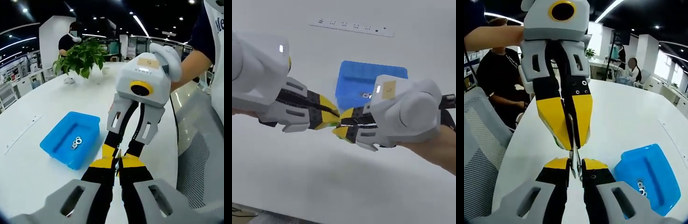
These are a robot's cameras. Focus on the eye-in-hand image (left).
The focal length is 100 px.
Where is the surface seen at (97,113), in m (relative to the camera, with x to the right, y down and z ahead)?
(-0.059, 0.005, 0.405)

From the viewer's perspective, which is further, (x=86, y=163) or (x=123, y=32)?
(x=123, y=32)

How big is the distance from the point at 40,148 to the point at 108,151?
0.880 ft

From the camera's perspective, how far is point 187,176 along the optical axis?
17.3 cm

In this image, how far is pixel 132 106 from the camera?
0.513 feet

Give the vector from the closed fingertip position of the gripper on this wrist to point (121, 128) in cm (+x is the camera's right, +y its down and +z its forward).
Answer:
(0.6, -3.3, 3.6)

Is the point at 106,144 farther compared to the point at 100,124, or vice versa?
the point at 100,124

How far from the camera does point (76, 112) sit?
12.77 inches

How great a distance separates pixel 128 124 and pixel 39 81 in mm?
3778

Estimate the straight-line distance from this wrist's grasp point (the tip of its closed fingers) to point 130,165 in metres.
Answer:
0.031

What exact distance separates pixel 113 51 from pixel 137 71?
182.2 centimetres

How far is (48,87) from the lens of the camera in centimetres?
73.0

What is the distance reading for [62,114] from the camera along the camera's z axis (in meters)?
0.406

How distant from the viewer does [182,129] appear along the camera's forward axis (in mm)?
322

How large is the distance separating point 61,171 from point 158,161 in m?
0.261

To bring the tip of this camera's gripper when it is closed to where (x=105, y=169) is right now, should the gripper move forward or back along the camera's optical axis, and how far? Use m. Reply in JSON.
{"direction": "back", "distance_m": 0.033}

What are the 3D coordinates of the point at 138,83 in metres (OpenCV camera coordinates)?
(0.027, -0.030, 0.098)

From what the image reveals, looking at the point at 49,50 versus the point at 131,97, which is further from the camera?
the point at 49,50

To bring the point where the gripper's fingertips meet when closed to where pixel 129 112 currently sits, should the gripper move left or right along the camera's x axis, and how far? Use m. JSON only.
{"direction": "right", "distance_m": 0.021}

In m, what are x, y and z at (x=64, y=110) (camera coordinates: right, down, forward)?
(-0.226, -0.006, 0.427)

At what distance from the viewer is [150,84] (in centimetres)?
9.4

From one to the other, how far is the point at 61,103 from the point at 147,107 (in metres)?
0.470

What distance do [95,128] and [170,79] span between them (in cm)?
23.3

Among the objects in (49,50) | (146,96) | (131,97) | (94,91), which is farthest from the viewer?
(49,50)

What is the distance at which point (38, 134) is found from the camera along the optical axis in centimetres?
30.3

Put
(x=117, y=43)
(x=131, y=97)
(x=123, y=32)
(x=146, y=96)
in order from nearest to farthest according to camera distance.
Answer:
(x=146, y=96), (x=131, y=97), (x=117, y=43), (x=123, y=32)

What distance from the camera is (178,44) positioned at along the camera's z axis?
3.875m
